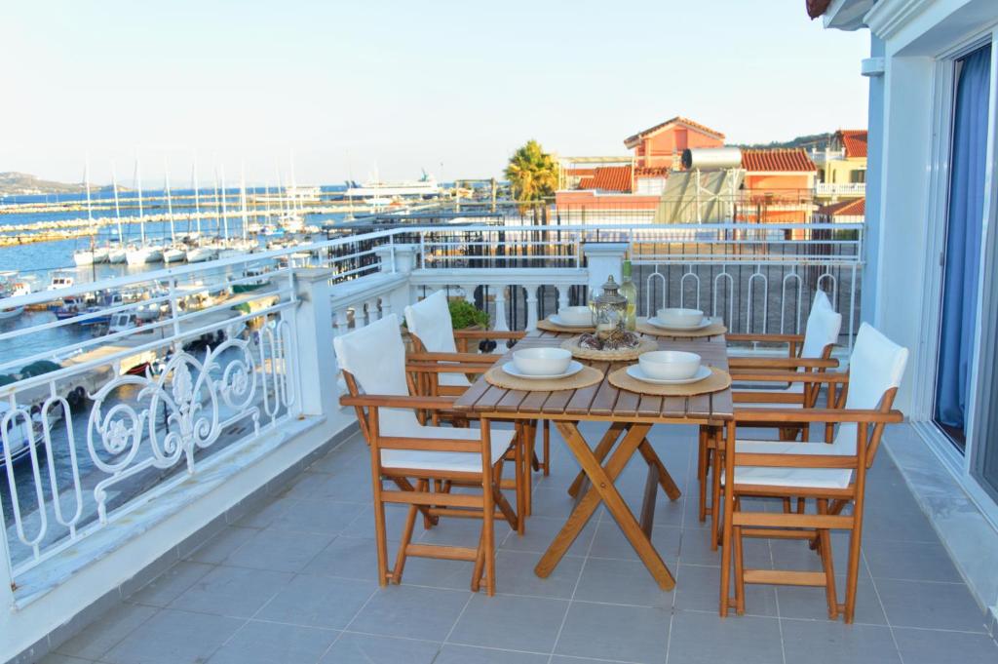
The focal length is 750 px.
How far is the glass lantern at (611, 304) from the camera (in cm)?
307.6
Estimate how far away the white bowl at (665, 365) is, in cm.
255.7
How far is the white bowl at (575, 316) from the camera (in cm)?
366.8
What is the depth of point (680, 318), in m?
3.555
